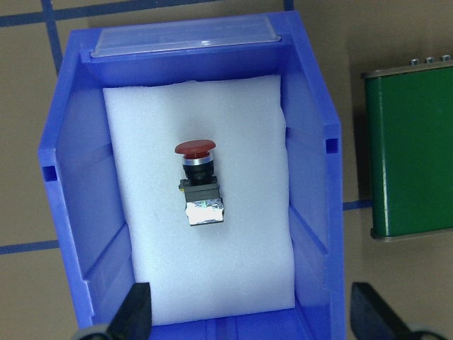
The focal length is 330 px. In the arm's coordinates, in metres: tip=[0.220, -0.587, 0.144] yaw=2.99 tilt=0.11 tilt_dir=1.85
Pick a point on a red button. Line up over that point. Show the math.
Red button: at (197, 149)
Spot straight below the gripper: (233, 195)
Offset right in the picture ≈ -0.034 m
Offset up in the picture ≈ 0.048 m
Picture right, in the arm's axes = (cos(yaw), sin(yaw)) = (cos(2.99), sin(2.99)) = (-0.989, 0.151)
Picture up, in the arm's axes = (-sin(yaw), cos(yaw)) = (-0.151, -0.989)
Move = offset right · picture right + offset up · picture up = -0.034 · (-0.989, 0.151) + 0.048 · (-0.151, -0.989) = (0.026, -0.053) m
Target = tip + move = (0.220, -0.587) + (0.026, -0.053) = (0.246, -0.640) m
Distance to move = √(0.026² + (-0.053)²) = 0.059 m
Lined up to begin with (within 0.02 m)? 0.059 ≥ 0.02, so no
